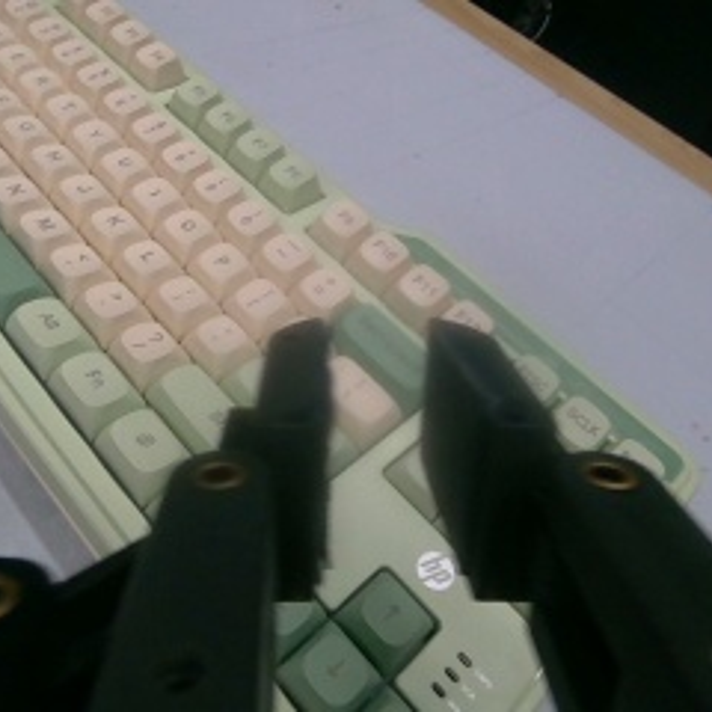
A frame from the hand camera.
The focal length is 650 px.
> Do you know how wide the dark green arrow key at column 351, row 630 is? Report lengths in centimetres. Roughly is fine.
About 2 cm.
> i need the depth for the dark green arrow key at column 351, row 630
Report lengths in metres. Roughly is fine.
About 0.15 m.
